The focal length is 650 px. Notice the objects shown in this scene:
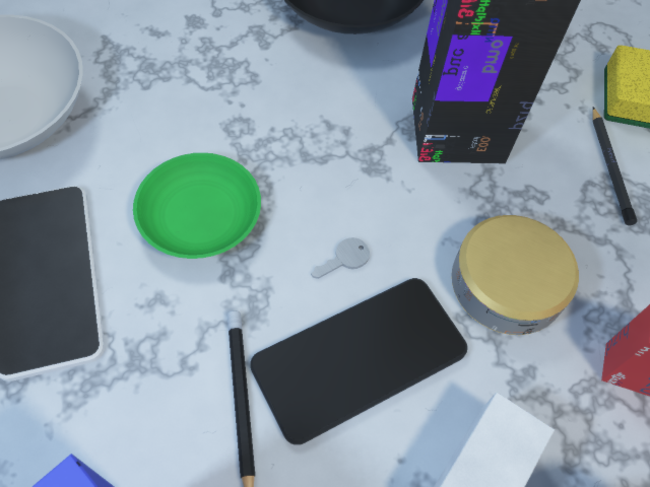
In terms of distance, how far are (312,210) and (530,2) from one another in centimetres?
21.7

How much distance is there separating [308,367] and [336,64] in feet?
0.971

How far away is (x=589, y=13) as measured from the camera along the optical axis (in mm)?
653

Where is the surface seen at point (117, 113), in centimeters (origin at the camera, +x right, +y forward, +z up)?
(-18.0, 56.4, 11.3)

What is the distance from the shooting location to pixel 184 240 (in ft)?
1.633

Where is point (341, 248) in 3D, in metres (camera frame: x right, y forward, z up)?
(0.013, 0.501, -0.004)

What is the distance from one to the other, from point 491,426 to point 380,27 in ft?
1.192

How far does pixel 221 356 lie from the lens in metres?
0.457

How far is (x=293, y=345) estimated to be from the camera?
0.455m

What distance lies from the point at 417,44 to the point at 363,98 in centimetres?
8.9

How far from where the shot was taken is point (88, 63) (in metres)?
0.592

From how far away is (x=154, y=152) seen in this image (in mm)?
544

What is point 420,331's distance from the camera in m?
0.464

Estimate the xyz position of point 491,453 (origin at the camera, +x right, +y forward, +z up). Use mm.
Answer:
(97, 385, -123)

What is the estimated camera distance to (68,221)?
1.632ft

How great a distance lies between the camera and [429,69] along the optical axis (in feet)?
1.670

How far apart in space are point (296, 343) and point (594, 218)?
10.37 inches
